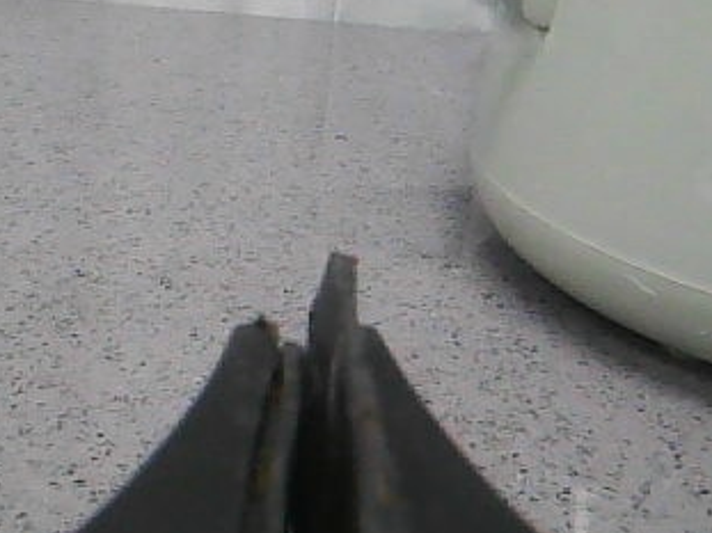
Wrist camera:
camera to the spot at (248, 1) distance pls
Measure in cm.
76.3 centimetres
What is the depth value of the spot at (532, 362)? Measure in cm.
35.1 centimetres
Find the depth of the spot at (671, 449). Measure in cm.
31.5 centimetres
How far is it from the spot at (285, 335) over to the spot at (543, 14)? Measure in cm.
12.8 centimetres
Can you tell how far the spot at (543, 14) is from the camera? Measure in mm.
348 millimetres
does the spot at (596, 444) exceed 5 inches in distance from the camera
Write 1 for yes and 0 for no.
1
